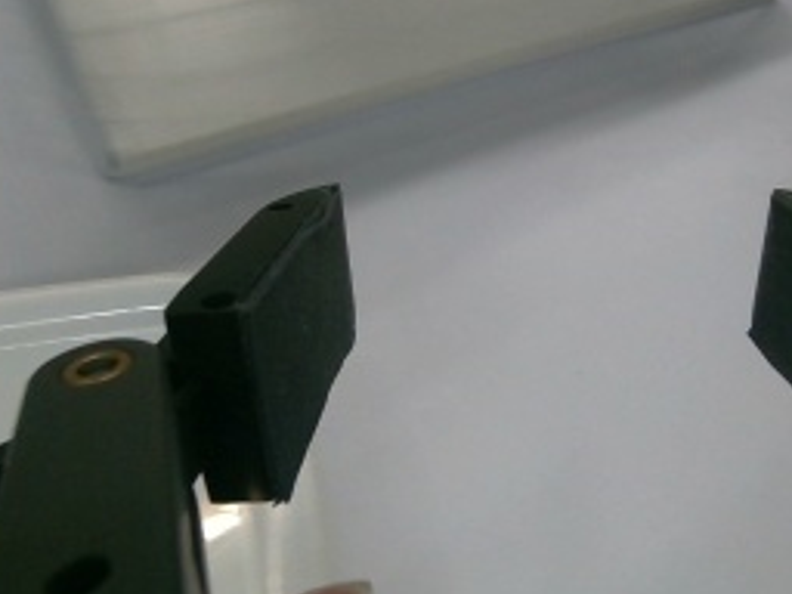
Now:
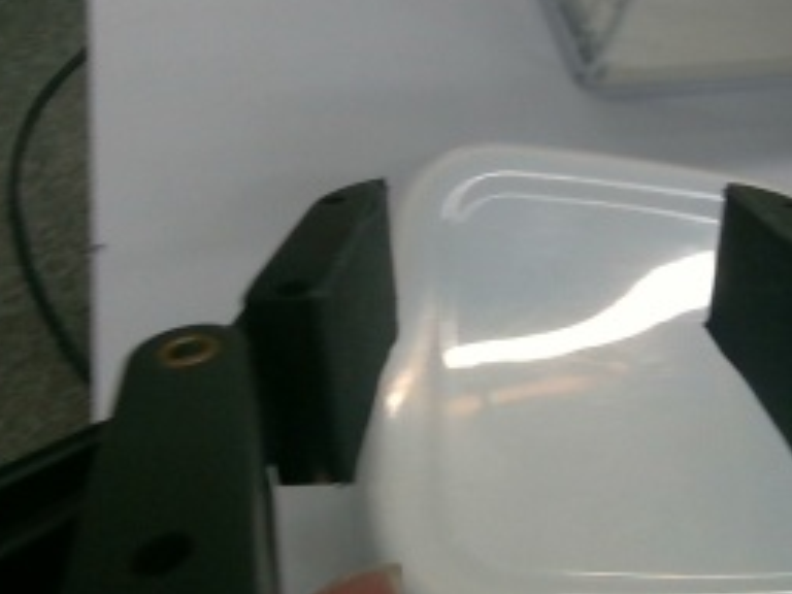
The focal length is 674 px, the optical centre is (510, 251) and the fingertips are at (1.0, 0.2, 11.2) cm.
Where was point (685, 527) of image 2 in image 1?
out of view
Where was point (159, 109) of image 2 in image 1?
out of view
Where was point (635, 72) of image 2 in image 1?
[160, 152]
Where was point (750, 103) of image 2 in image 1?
[315, 149]
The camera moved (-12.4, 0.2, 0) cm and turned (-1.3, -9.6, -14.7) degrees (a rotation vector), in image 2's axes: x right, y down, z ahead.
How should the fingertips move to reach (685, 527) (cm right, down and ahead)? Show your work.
Same point in image 1: out of view, so can't triangulate
Depth by eye ≈ 19.9 cm
Right of the camera = (x - centre x) * depth / focal length = (685 - 510) * 19.9 / 674 = 5.2 cm
Down from the camera = (y - centre y) * depth / focal length = (527 - 251) * 19.9 / 674 = 8.1 cm
Offset = (right, down, depth) - fingertips = (5.2, 8.1, 19.9) - (1.0, 0.2, 11.2) = (4.2, 7.9, 8.7) cm
Between the fingers? no
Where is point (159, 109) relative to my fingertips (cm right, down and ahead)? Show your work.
Same point in image 1: out of view, so can't triangulate
Depth by eye ≈ 22.2 cm
Right of the camera = (x - centre x) * depth / focal length = (159 - 510) * 22.2 / 674 = -11.6 cm
Down from the camera = (y - centre y) * depth / focal length = (109 - 251) * 22.2 / 674 = -4.7 cm
Offset = (right, down, depth) - fingertips = (-11.6, -4.7, 22.2) - (1.0, 0.2, 11.2) = (-12.6, -4.9, 11.0) cm
Between the fingers? no
